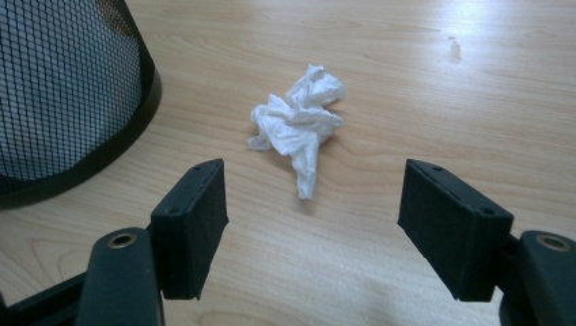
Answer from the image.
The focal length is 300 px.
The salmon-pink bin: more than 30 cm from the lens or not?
not in view
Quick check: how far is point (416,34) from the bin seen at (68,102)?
about 28.0 cm
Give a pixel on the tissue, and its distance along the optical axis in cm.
(299,125), 19.1 cm
